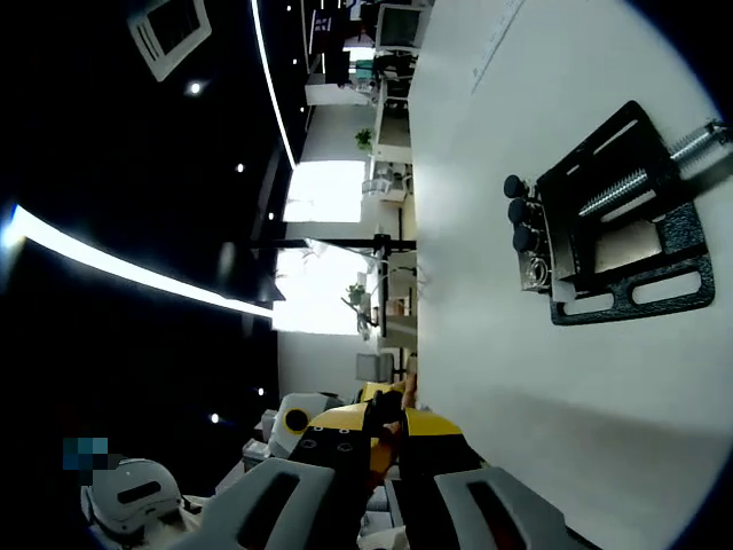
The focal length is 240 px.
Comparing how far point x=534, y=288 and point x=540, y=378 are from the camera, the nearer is point x=534, y=288.
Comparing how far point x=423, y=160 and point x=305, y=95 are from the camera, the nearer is point x=423, y=160.
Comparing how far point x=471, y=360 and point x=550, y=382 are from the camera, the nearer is point x=550, y=382.
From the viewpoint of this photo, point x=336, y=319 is 388.3 centimetres away.
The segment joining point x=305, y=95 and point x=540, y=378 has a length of 540.6 centimetres.
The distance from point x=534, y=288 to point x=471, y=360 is 21.4 centimetres.
